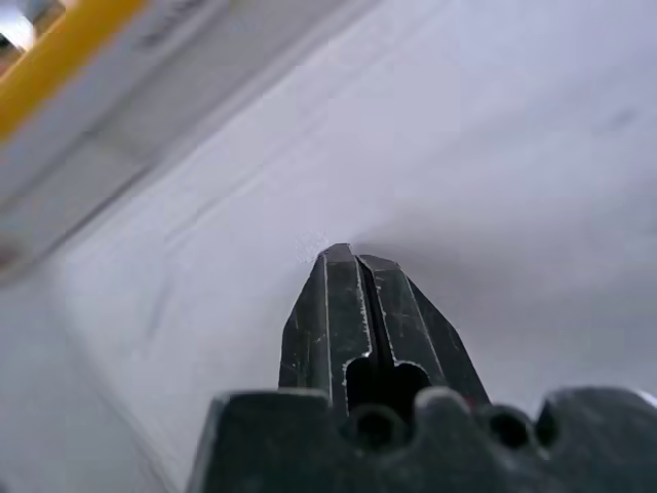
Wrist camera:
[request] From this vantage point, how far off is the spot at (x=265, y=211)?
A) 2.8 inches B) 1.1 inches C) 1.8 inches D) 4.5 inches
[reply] D) 4.5 inches
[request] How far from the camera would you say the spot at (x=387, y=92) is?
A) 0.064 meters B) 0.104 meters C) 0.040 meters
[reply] B) 0.104 meters
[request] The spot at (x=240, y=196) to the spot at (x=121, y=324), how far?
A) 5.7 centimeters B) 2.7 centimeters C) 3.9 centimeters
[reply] A) 5.7 centimeters
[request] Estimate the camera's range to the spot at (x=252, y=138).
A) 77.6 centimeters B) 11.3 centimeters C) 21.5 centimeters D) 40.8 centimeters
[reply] B) 11.3 centimeters
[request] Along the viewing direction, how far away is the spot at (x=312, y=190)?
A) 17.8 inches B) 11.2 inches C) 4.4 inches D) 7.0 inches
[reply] C) 4.4 inches
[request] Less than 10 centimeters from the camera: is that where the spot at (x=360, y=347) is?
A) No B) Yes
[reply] B) Yes
